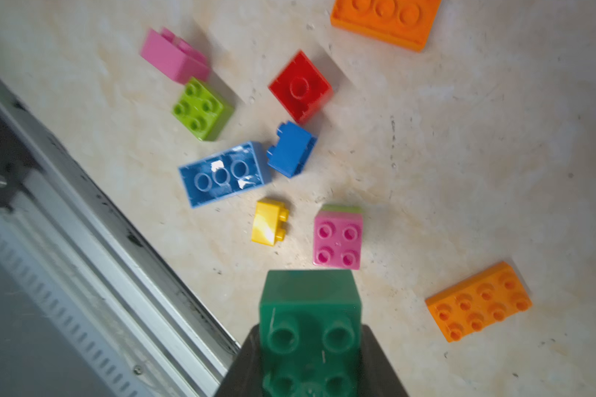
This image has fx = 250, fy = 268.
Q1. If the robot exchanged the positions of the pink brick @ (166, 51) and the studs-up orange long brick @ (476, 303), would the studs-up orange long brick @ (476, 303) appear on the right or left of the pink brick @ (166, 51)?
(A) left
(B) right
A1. (A) left

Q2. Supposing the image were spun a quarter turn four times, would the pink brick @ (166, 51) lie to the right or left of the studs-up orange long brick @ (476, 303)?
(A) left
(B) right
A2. (A) left

